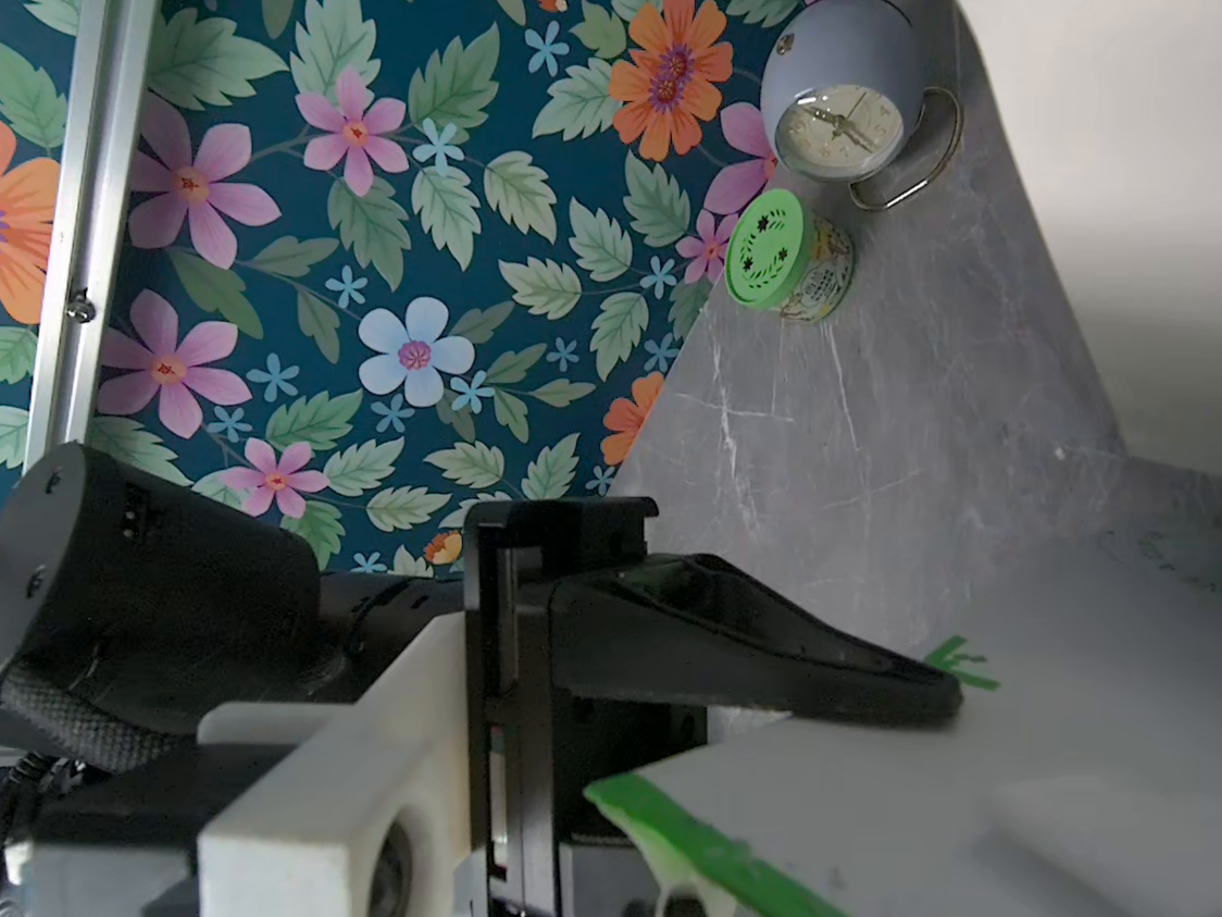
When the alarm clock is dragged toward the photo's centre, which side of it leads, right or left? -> left
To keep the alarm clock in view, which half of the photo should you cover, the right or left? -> left
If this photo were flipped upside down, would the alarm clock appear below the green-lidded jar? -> yes
